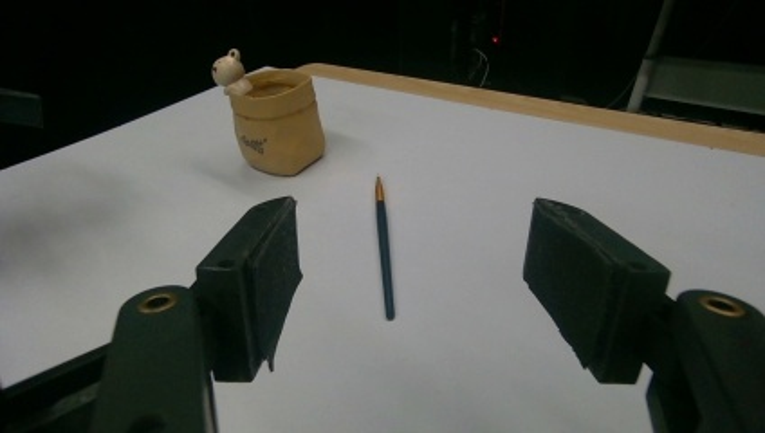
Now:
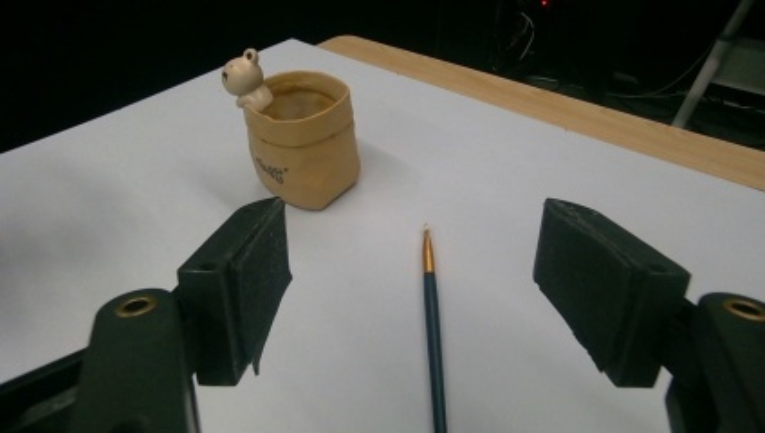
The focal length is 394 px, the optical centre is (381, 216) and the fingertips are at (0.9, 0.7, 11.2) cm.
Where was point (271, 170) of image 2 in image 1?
[253, 143]
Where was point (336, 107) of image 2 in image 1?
[301, 87]
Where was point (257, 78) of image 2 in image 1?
[239, 71]
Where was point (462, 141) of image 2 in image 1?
[409, 123]
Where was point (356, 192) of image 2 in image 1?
[323, 162]
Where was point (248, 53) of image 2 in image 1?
[232, 52]
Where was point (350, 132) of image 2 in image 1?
[314, 110]
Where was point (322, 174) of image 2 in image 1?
[293, 142]
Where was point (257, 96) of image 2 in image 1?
[239, 85]
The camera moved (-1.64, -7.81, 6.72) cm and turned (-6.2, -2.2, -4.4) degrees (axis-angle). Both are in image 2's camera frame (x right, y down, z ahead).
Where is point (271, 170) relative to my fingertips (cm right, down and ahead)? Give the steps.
In image 1: (253, 143)
Lens distortion: small
Corrected for the turn = (253, 143) rotated by (6.2, 2.2, 4.4) degrees = (274, 90)
Parallax in y = 90 - 170 = -80 px
Pixels from centre = 90 - 216 = -126 px
Depth = (focal length × move down - pixels from centre × move ahead) / parallax = (394 × (-7.81) - (-126) × 6.72) / (-80) = (-3077.14 - (-846.72)) / (-80) = -2230.42 / (-80) = 27.9 cm
Right of the camera = (x - centre x) × depth / focal length = (271 - 381) × 27.9 / 394 = -7.8 cm
Down from the camera = (y - centre y) × depth / focal length = (170 - 216) × 27.9 / 394 = -3.3 cm
From the fingertips = (right, down, depth) - fingertips = (-7.8, -3.3, 27.9) - (0.9, 0.7, 11.2) = (-8.7, -4.0, 16.7) cm
Between the fingers? no
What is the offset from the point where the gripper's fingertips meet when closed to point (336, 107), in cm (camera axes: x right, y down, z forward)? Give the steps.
In image 1: (301, 87)
Lens distortion: small
Corrected for the turn = (301, 87) rotated by (6.2, 2.2, 4.4) degrees = (326, 33)
Parallax in y = 33 - 107 = -74 px
Pixels from centre = 33 - 216 = -183 px
Depth = (focal length × move down - pixels from centre × move ahead) / parallax = (394 × (-7.81) - (-183) × 6.72) / (-74) = (-3077.14 - (-1229.76)) / (-74) = -1847.38 / (-74) = 25.0 cm
Right of the camera = (x - centre x) × depth / focal length = (336 - 381) × 25.0 / 394 = -2.9 cm
Down from the camera = (y - centre y) × depth / focal length = (107 - 216) × 25.0 / 394 = -6.9 cm
From the fingertips = (right, down, depth) - fingertips = (-2.9, -6.9, 25.0) - (0.9, 0.7, 11.2) = (-3.8, -7.6, 13.8) cm
Between the fingers? no
